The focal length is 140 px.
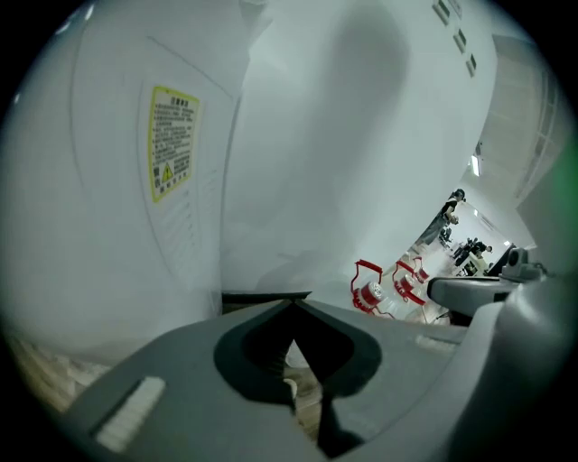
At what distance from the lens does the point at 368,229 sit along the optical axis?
1.488 feet

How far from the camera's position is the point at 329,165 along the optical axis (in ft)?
0.910

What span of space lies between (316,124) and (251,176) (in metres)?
0.163

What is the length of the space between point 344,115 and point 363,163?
122mm

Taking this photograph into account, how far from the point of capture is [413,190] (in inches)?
14.96

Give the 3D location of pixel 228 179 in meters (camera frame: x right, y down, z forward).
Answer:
(-0.125, -0.106, 0.248)

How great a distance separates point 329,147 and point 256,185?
6.74 inches

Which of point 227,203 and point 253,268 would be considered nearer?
point 227,203

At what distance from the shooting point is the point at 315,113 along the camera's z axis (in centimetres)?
20.2

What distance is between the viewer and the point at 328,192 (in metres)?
0.322

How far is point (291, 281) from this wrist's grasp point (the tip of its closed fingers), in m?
0.491

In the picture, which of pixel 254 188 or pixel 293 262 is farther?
pixel 293 262

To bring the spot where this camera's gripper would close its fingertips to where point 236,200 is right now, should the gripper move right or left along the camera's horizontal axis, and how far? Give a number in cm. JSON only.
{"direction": "left", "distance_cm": 12.8}

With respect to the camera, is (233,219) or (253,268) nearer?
(233,219)

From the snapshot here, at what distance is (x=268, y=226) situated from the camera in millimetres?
352

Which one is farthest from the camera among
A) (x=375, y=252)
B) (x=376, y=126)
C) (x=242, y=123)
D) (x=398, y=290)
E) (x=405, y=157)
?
(x=375, y=252)

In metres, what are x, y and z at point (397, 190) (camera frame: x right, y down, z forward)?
(0.345, -0.134, 0.364)

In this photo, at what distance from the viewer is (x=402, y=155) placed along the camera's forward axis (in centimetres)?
28.7

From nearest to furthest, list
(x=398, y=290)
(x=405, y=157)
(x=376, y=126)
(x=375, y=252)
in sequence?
(x=376, y=126) → (x=405, y=157) → (x=398, y=290) → (x=375, y=252)

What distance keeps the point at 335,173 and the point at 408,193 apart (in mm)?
325

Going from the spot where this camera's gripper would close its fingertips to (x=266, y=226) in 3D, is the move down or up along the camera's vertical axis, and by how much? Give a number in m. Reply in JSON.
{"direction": "up", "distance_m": 0.069}

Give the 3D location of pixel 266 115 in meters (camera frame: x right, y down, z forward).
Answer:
(-0.041, -0.202, 0.190)

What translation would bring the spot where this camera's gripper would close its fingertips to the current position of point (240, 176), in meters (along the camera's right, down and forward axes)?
(-0.109, -0.165, 0.143)

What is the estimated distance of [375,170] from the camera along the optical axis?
306mm

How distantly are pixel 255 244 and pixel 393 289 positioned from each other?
529mm

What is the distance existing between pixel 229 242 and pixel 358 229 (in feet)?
1.339

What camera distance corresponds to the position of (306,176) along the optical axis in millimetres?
285
